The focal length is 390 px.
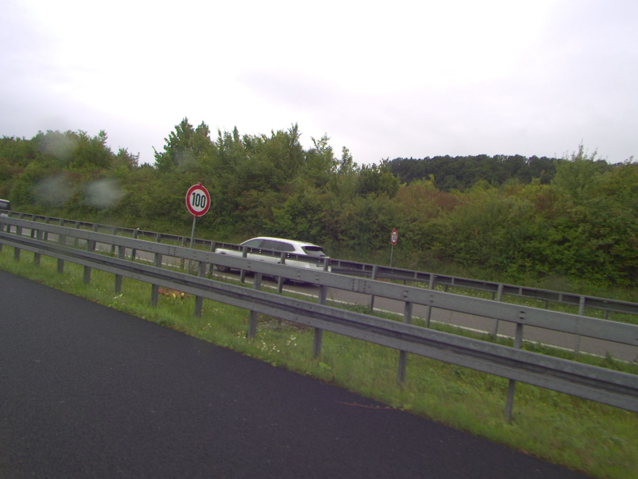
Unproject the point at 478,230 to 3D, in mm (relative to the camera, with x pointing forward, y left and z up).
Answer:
(20546, -8527, 481)

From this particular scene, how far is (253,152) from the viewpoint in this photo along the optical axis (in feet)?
105

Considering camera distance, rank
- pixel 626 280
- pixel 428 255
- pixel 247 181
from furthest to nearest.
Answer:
pixel 247 181, pixel 428 255, pixel 626 280

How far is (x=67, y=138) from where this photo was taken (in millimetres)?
70838

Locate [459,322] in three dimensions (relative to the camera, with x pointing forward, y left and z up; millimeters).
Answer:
(7524, -2758, -1560)

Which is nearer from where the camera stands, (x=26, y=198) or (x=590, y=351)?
(x=590, y=351)

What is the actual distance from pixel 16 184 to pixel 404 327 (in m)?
64.7

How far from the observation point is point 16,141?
266ft

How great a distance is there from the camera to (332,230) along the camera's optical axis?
1083 inches

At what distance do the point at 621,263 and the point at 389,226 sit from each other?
38.9 ft

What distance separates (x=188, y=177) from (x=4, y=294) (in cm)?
2905

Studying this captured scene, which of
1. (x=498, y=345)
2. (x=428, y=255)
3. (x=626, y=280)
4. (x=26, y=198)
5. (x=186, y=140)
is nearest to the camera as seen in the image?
(x=498, y=345)

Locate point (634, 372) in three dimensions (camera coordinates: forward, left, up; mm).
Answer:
(5809, -4917, -1987)

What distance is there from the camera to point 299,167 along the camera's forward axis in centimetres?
3436

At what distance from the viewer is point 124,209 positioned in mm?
40716

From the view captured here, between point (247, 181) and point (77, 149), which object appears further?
point (77, 149)

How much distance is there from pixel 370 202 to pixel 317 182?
917 cm

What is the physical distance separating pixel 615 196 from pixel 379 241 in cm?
1245

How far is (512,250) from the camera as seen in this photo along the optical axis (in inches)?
763

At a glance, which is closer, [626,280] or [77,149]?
[626,280]

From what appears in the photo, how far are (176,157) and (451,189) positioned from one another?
2963cm

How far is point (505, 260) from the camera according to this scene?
62.9ft

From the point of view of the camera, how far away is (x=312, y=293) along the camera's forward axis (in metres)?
11.8
